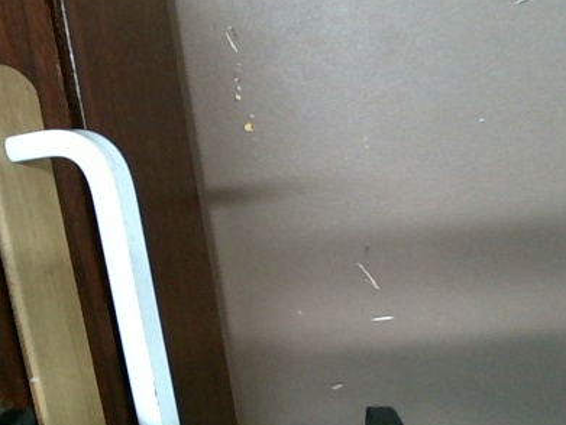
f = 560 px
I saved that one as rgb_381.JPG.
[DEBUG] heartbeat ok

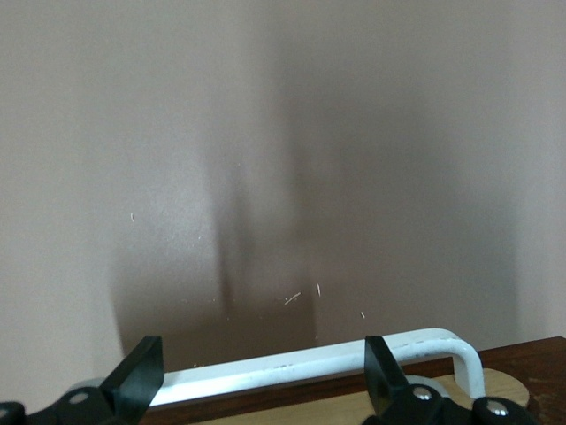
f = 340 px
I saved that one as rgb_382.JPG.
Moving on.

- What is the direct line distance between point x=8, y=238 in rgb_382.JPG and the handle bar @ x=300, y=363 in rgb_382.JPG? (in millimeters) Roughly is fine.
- 259 millimeters
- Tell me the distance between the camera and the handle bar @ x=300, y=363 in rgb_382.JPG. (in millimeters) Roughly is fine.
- 152 millimeters
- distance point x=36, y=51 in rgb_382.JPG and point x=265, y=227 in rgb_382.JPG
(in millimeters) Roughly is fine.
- 220 millimeters
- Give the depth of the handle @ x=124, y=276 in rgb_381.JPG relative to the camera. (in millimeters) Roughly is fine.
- 152 millimeters
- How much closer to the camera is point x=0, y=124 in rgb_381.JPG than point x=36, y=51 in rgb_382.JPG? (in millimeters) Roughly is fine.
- 103 millimeters
